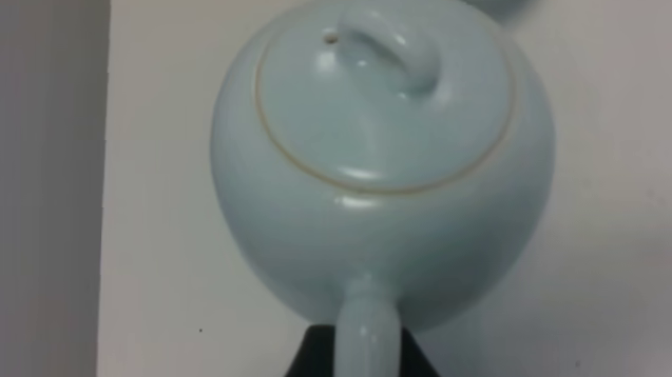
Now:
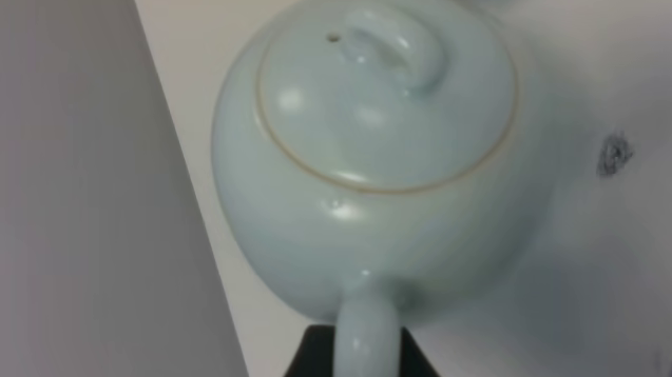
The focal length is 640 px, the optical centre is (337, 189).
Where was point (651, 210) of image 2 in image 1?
[545, 241]
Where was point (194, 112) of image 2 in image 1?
[132, 69]
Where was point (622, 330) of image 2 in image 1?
[492, 355]
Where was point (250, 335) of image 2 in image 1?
[106, 306]
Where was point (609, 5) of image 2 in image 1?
[552, 54]
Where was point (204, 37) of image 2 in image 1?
[169, 2]
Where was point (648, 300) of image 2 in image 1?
[523, 328]
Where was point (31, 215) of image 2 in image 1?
out of view
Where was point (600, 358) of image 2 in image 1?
out of view
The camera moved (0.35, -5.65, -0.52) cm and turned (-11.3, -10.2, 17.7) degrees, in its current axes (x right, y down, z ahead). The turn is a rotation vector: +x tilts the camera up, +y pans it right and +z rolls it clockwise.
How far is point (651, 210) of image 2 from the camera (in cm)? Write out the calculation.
In image 1: (545, 241)
Lens distortion: small
With the camera's turn undone = (545, 241) rotated by (11.3, 10.2, -17.7) degrees = (669, 24)
Disparity in y = 24 - 210 = -186 px
Pixels from centre = 24 - 189 = -165 px
Depth = (focal length * move down - pixels from centre * move ahead) / disparity = (640 * (-5.65) - (-165) * (-0.52)) / (-186) = (-3616 - 85.8) / (-186) = -3701.8 / (-186) = 19.9 cm
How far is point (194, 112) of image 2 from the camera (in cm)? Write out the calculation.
In image 1: (132, 69)
Lens distortion: small
With the camera's turn undone = (132, 69) rotated by (11.3, 10.2, -17.7) degrees = (198, -5)
Disparity in y = -5 - 112 = -117 px
Pixels from centre = -5 - 189 = -194 px
Depth = (focal length * move down - pixels from centre * move ahead) / disparity = (640 * (-5.65) - (-194) * (-0.52)) / (-117) = (-3616 - 100.88) / (-117) = -3716.88 / (-117) = 31.8 cm
